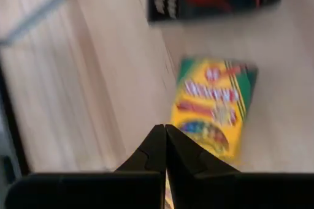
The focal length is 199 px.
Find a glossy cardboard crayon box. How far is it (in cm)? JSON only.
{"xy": [213, 106], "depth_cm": 20.1}
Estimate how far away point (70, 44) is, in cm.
33.9
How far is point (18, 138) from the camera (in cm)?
44.5
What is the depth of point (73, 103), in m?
0.347
